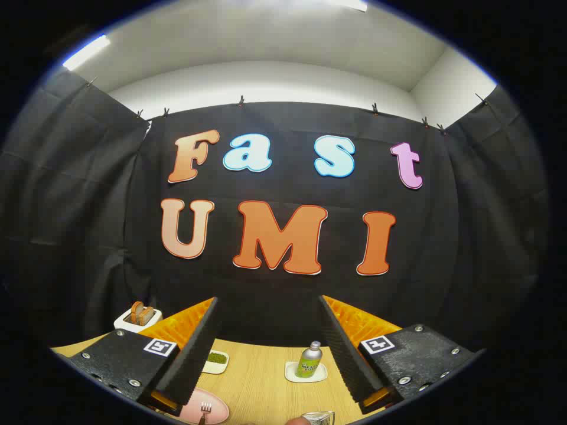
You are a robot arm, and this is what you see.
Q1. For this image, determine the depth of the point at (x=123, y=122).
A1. 75.3 centimetres.

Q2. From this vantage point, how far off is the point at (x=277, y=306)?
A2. 71.9 centimetres.

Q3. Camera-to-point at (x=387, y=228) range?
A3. 74.9 centimetres.

